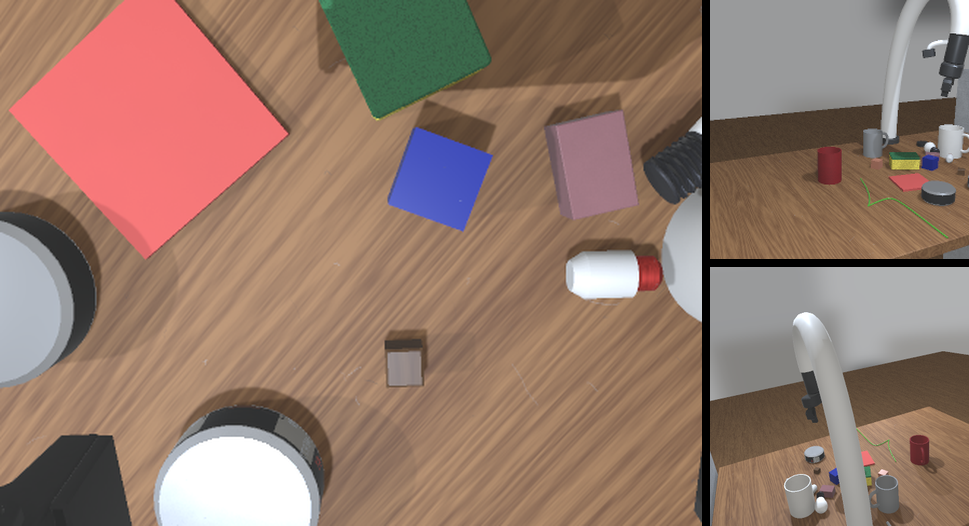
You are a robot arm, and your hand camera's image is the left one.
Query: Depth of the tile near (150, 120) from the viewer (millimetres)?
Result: 339 mm from the camera.
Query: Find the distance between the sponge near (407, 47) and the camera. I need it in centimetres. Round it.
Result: 29 cm from the camera.
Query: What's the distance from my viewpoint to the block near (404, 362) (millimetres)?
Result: Maybe 342 mm.
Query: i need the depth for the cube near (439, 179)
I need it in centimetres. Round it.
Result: Maybe 31 cm.
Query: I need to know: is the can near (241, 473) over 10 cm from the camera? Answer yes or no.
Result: Yes.
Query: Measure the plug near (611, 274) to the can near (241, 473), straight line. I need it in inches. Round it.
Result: That's roughly 8 in.
